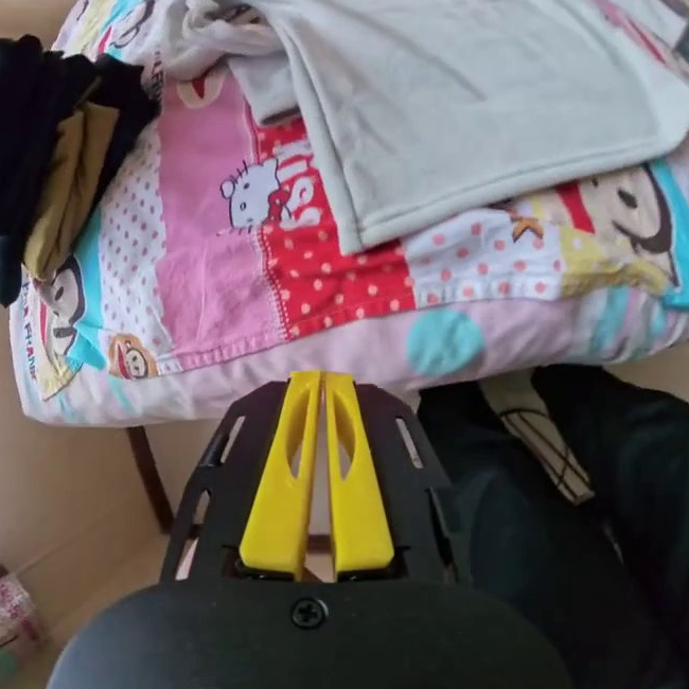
[request] Who's closer to the camera, the spot at pixel <232, 378> or the spot at pixel <502, 302>? Format: JSON
[reply] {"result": "spot at pixel <502, 302>"}
[request] I'd like the distance from the camera to the spot at pixel <386, 303>. (in mm) Format: JSON
[reply] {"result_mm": 264}
[request] distance from camera to the spot at pixel <212, 194> in mm? Format: JSON
[reply] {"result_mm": 300}
[request] Find the distance between the spot at pixel <488, 253> and the camera. (in mm) Format: JSON
[reply] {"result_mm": 234}
[request] What's the depth to the spot at pixel <320, 323> in mm? Format: JSON
[reply] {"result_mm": 275}
[request] Let me know the depth of the spot at pixel <490, 180>. (in mm) Format: JSON
[reply] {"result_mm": 238}
[request] From the spot at pixel <488, 253>, how far is the spot at pixel <232, 378> in mm? Format: JSON
[reply] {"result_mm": 273}
[request] Please give distance of the spot at pixel <386, 303> from the spot at pixel <212, 194>. (in mm) Format: JSON
[reply] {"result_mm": 232}
